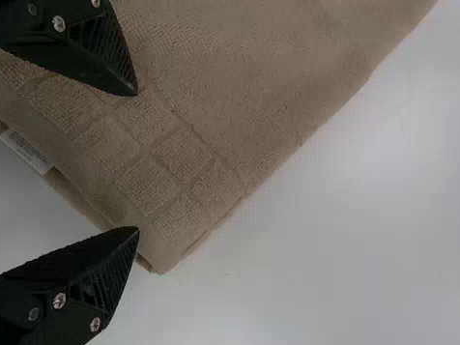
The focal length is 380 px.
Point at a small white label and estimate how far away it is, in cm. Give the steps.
Location: (11, 137)
Edge pixels: (4, 132), (48, 170)
Size in pixels = √((48 − 4)² + (170 − 132)²) = 58 px
Actual size ≈ 2.7 cm
Depth = focal length × actual size ÷ size in pixels = 380 × 2.7 ÷ 58 = 17.7 cm
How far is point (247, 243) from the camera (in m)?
0.271
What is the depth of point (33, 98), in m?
0.186
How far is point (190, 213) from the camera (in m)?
0.227
